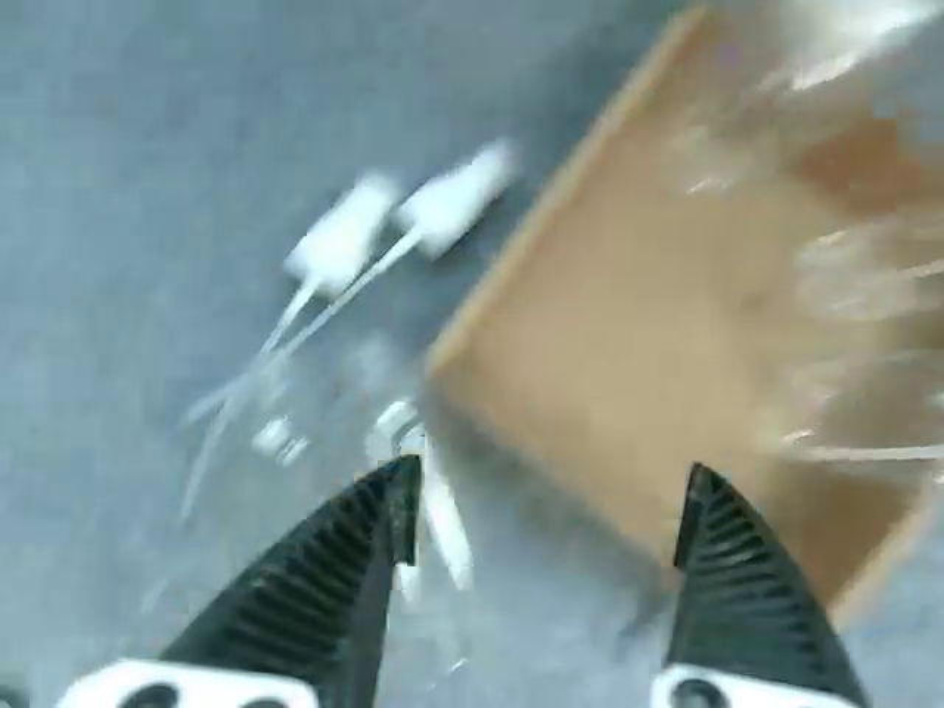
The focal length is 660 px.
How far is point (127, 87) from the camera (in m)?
0.24
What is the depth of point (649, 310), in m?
0.24
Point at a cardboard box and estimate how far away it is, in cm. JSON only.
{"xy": [617, 350], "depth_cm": 24.3}
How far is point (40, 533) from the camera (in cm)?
24.2
